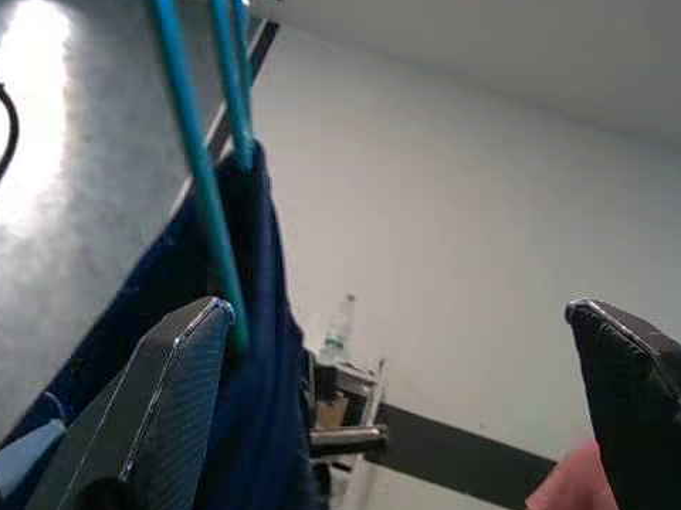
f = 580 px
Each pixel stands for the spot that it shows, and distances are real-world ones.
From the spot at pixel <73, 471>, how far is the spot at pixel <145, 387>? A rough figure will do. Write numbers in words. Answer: Thirteen millimetres.
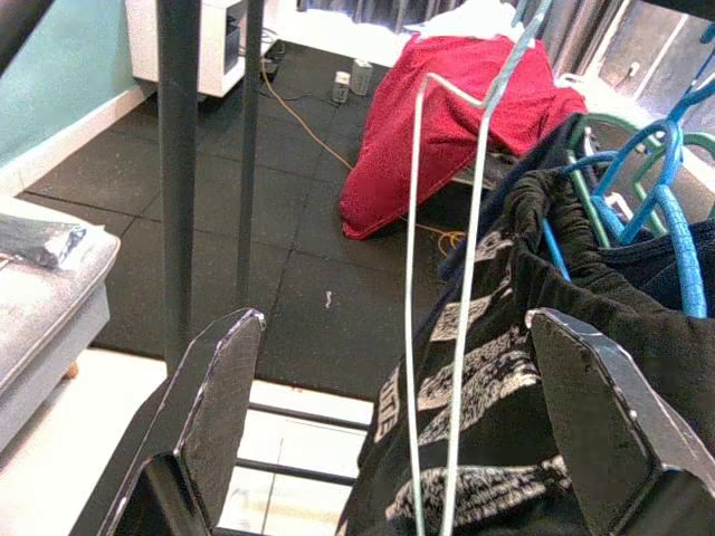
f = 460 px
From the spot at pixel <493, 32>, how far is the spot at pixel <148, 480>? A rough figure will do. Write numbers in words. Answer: One thousand seven hundred seventy-five millimetres.
